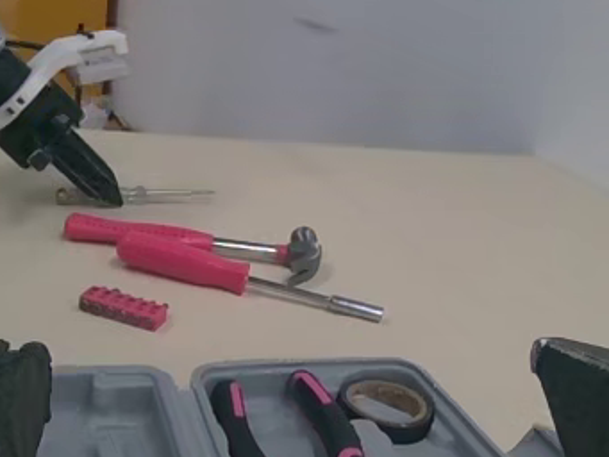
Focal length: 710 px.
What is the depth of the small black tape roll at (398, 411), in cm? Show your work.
Physical size ≈ 4.2 cm
Edge pixels: (349, 382), (429, 430)
Apparent size = √((429 − 349)² + (430 − 382)²) = 93 px
Depth = focal length × physical size ÷ apparent size = 710 × 4.2 ÷ 93 = 32.1 cm
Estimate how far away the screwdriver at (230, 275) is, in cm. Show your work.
Physical size ≈ 16.4 cm
Edge pixels: (119, 244), (381, 317)
Apparent size = √((381 − 119)² + (317 − 244)²) = 272 px
Depth = focal length × physical size ÷ apparent size = 710 × 16.4 ÷ 272 = 42.8 cm
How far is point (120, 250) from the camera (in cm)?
43.0
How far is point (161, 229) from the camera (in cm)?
46.7
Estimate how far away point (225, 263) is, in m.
0.431
